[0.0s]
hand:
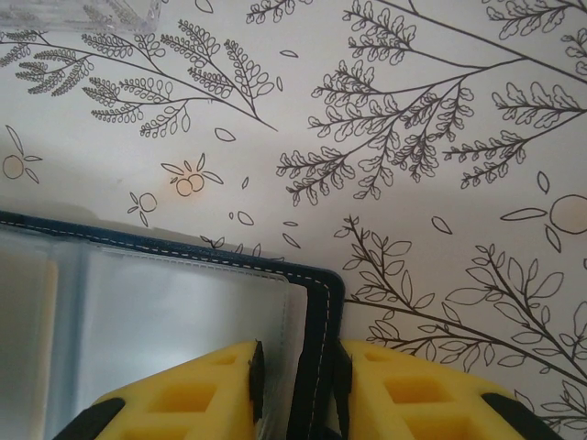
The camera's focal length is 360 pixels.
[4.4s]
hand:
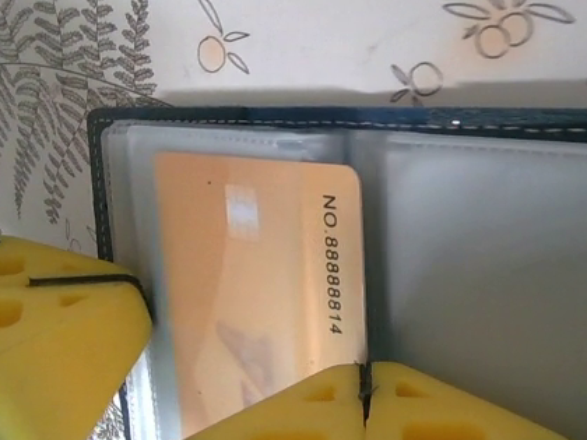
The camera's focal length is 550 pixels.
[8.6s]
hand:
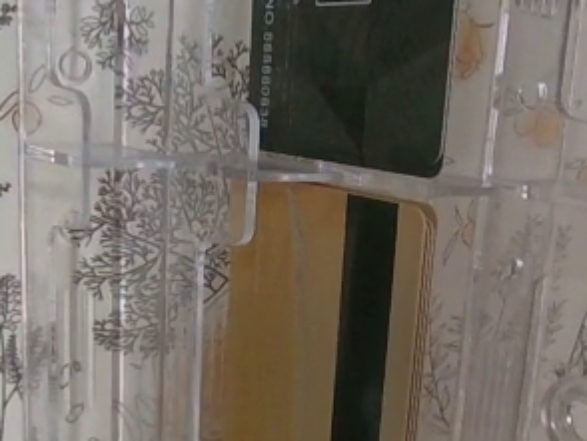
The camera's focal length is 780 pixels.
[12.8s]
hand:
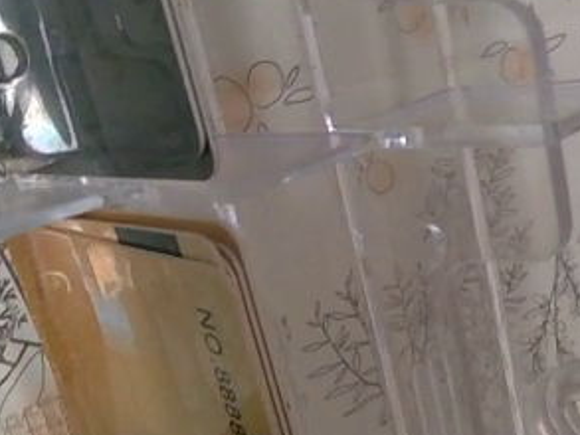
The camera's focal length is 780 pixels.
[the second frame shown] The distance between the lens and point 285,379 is 0.11 meters.
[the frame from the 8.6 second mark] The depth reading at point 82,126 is 0.18 meters.
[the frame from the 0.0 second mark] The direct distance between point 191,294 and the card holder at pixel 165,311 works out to 0.01 meters.
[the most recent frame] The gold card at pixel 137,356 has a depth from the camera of 0.10 meters.
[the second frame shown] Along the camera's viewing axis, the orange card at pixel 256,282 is 0.11 meters out.
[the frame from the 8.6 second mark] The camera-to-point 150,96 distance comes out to 0.19 meters.
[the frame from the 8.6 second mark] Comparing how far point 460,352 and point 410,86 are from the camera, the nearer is point 410,86.
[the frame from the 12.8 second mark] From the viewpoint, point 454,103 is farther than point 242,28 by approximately 0.03 meters.
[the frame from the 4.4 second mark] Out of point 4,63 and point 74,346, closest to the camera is point 74,346.
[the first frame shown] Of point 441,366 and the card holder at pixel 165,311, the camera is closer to point 441,366.
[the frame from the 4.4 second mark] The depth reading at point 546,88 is 0.08 meters.
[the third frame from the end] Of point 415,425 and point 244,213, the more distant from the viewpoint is point 244,213.
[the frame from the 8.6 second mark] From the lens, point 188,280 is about 0.20 meters away.
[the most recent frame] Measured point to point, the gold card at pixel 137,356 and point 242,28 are 0.08 meters apart.
